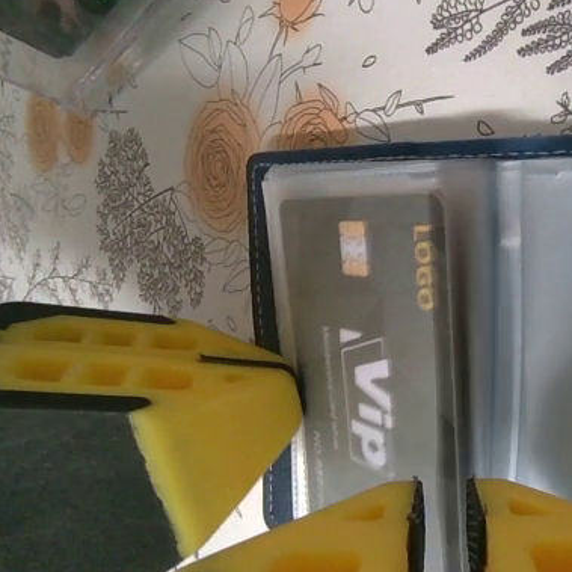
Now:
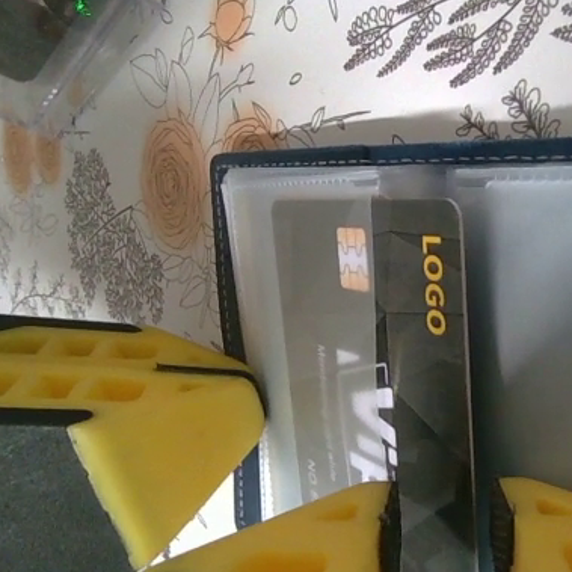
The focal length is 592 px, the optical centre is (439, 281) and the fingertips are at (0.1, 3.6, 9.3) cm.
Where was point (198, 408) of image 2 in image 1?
[243, 398]
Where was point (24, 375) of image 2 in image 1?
[74, 362]
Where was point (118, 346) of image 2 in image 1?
[157, 337]
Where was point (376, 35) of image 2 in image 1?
[464, 19]
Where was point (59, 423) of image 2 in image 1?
[120, 409]
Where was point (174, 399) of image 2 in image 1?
[221, 388]
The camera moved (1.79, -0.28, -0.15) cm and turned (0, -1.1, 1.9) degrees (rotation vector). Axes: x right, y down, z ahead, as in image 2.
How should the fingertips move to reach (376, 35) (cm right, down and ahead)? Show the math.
Match in image 1: (464, 19)
Lens distortion: small
With the camera's turn undone = (464, 19) rotated by (0, 1.1, -1.9) degrees = (467, 18)
Parallax in x = 467 − 376 = 91 px
Pixels from centre = 467 − 439 = 28 px
Depth = (focal length × move right − pixels from centre × move ahead) / parallax = (592 × 1.79 − 28 × (-0.15)) / 91 = (1059.68 − (-4.2)) / 91 = 1063.88 / 91 = 11.7 cm
Right of the camera = (x − centre x) × depth / focal length = (376 − 439) × 11.7 / 592 = -1.2 cm
Down from the camera = (y − centre y) × depth / focal length = (35 − 281) × 11.7 / 592 = -4.9 cm
Offset = (right, down, depth) − fingertips = (-1.2, -4.9, 11.7) − (0.1, 3.6, 9.3) = (-1.3, -8.5, 2.4) cm
Would the fingertips close on that exact spot? no
